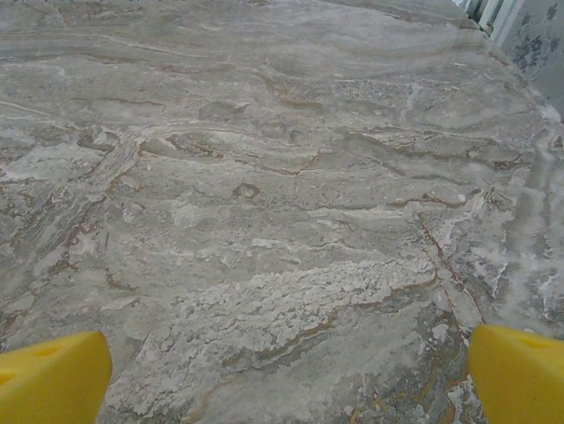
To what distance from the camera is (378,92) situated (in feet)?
0.901

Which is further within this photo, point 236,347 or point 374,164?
point 374,164

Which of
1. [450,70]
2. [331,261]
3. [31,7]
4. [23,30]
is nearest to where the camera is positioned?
[331,261]

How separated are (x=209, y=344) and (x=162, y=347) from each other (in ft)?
0.063

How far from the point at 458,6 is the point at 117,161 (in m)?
0.425

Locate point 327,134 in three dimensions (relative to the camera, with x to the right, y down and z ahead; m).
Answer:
(0.030, -0.052, 0.241)

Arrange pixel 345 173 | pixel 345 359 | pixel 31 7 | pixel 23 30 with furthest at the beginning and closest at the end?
pixel 31 7 → pixel 23 30 → pixel 345 173 → pixel 345 359

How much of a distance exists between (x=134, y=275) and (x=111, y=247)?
2.2cm

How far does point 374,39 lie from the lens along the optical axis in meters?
0.329

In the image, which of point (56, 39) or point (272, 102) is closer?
point (272, 102)

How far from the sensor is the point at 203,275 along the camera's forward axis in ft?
0.570

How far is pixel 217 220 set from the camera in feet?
0.636

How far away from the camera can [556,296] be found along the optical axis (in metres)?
0.171

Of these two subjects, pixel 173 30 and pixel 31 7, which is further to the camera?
pixel 31 7

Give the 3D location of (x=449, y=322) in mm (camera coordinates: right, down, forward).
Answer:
(75, 50, 162)

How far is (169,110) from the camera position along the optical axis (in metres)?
0.252

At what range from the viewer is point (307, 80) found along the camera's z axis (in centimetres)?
28.2

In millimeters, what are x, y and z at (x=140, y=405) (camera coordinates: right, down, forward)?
(-54, 74, 138)

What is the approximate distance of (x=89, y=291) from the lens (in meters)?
0.167

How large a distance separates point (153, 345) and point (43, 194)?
11.4cm

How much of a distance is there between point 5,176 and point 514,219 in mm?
291

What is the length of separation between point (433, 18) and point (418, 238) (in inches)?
11.18

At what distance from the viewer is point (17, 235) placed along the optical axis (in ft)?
0.605
